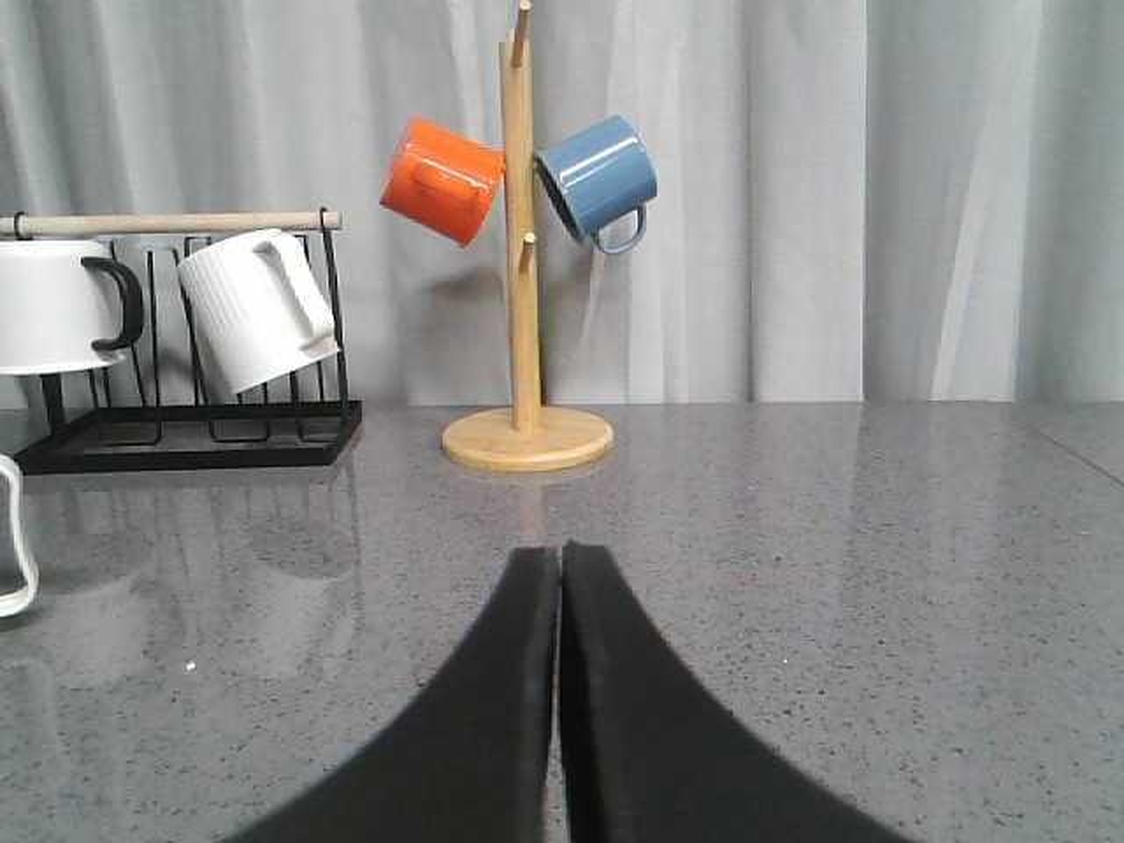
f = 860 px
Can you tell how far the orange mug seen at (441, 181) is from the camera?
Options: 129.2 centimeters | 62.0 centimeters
62.0 centimeters
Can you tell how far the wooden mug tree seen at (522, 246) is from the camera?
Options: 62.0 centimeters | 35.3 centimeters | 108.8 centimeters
62.0 centimeters
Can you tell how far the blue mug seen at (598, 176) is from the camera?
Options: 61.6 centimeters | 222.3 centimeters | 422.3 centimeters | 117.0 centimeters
61.6 centimeters
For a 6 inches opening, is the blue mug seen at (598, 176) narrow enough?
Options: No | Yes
Yes
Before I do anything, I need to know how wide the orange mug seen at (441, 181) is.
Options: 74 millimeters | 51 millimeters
74 millimeters
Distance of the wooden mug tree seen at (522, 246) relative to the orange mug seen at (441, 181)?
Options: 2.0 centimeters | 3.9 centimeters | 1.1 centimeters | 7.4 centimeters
7.4 centimeters
